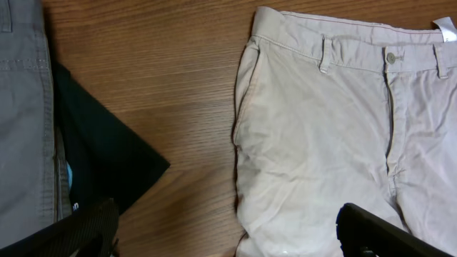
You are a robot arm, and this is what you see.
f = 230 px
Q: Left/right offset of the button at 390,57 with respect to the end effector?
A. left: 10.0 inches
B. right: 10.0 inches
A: B
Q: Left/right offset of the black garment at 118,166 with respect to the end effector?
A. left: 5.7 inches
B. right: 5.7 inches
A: A
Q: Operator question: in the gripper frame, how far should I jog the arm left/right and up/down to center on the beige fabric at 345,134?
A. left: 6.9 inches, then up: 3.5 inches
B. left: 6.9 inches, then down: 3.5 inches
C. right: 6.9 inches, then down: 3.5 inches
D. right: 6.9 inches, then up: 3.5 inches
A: C
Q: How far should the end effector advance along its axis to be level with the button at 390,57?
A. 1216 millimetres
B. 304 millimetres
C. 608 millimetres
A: B
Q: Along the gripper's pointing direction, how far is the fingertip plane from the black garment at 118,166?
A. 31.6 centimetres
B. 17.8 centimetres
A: B
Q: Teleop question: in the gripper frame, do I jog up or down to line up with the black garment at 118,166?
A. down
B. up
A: A
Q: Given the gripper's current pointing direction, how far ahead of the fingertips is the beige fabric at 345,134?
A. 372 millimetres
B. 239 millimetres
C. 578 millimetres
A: B
